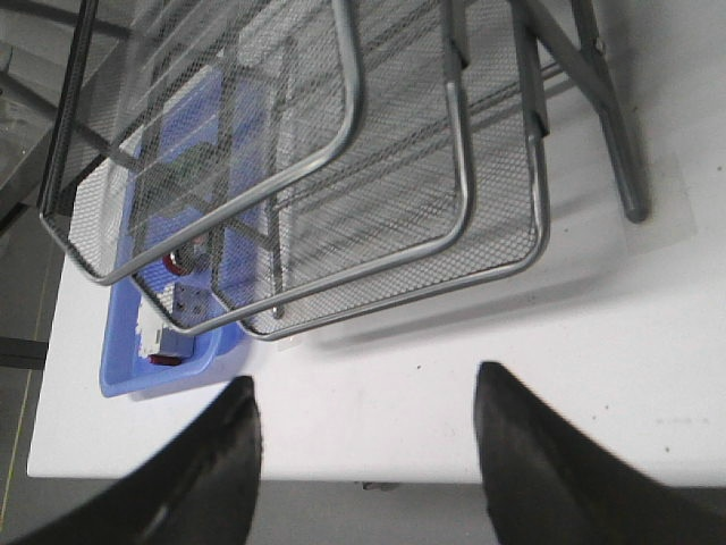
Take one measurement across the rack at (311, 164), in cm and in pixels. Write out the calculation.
True size ≈ 33.2 cm
Opposite edges: (48, 169), (636, 169)
Size in the image = 636 − 48 = 588 px
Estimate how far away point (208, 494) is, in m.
0.08
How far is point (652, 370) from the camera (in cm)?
24.9
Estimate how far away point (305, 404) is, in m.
0.41
